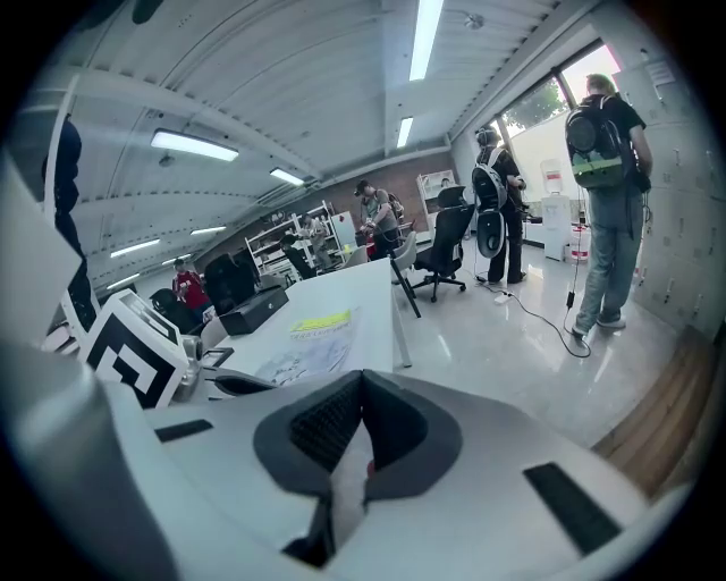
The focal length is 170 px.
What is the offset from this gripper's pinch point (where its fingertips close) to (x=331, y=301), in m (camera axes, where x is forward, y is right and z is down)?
(0.426, -0.089, -0.008)

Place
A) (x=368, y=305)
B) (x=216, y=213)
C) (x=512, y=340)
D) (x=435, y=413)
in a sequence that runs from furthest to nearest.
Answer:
(x=216, y=213) → (x=512, y=340) → (x=368, y=305) → (x=435, y=413)

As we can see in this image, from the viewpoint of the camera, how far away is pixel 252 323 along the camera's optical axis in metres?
0.493

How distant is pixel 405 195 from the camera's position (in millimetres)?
4093

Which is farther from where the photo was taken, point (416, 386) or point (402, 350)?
point (402, 350)

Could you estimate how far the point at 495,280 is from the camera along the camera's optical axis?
1627 millimetres

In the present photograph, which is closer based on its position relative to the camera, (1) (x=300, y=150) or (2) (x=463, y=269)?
(2) (x=463, y=269)

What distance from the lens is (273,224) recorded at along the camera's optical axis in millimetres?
4215

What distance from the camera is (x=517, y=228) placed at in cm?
132.7

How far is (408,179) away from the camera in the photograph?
396.7cm

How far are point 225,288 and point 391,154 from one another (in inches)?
183.81

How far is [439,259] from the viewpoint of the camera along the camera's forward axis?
153.3 cm

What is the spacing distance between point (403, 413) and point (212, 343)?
979mm

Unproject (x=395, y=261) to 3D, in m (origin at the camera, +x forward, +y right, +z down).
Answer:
(1.413, 0.276, -0.215)

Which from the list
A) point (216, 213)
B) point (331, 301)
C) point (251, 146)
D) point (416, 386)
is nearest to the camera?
point (416, 386)

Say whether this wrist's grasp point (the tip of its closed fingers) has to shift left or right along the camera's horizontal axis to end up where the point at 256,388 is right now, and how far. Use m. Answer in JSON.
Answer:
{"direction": "left", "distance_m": 0.105}

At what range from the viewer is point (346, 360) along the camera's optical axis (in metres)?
0.240

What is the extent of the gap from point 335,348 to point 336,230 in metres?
4.343

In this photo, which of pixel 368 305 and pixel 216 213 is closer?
pixel 368 305

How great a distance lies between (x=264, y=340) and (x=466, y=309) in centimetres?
158.7

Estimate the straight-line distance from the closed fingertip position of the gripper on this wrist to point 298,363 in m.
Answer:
0.204

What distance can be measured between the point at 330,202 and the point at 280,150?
2.023 metres

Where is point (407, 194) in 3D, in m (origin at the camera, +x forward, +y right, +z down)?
(4.078, 1.185, -2.416)

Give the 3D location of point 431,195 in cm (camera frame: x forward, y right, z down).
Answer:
(397.2, 180.0, -237.8)

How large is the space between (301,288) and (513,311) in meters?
1.599

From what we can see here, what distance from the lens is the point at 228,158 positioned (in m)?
1.574

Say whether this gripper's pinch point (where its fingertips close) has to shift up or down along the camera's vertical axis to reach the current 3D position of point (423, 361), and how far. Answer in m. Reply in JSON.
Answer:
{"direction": "down", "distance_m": 0.455}
